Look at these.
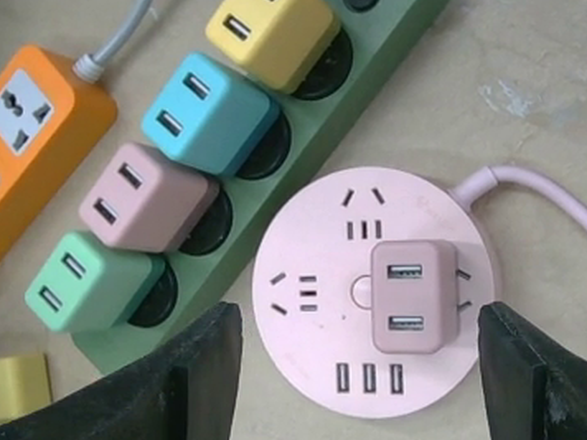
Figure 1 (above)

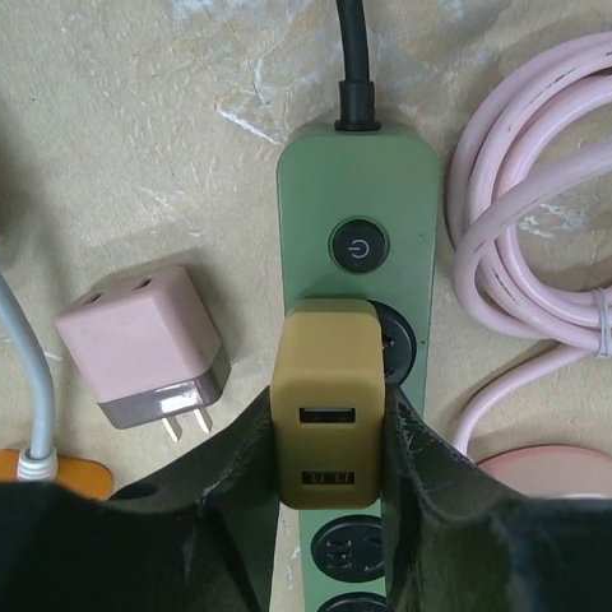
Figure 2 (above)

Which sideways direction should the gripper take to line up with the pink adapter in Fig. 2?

Left.

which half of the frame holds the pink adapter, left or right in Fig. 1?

Right.

